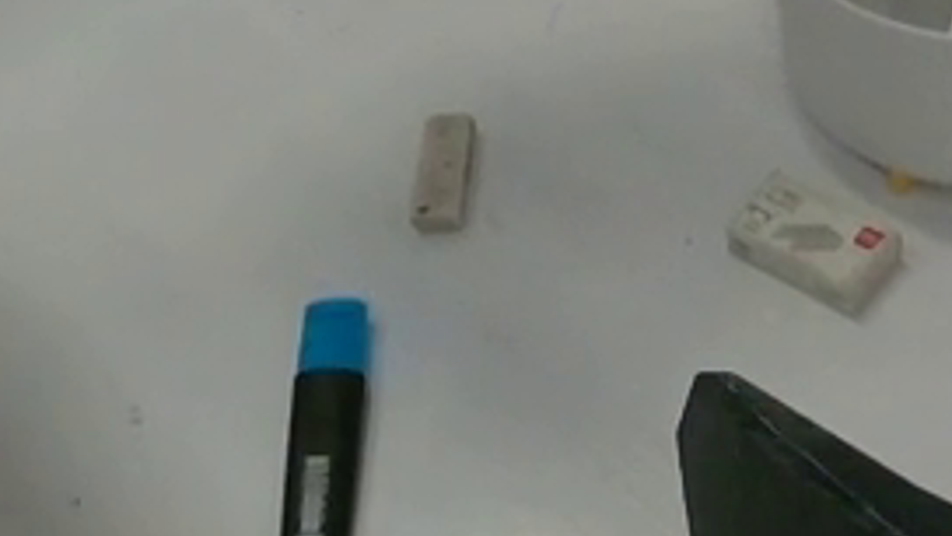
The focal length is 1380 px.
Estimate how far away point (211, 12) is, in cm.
67.5
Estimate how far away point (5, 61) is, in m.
0.70
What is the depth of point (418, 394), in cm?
50.9
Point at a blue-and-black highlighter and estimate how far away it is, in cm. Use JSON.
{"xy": [327, 418], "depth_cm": 49.7}
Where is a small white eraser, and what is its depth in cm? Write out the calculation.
Position in the image: (817, 243)
Edge pixels: (747, 205), (887, 278)
Span in the image = sqrt((887 - 747)^2 + (278 - 205)^2) = 158 px
True span: about 5.5 cm
Depth = focal length * true span / span in the image = 1380 * 5.5 / 158 = 48.0 cm
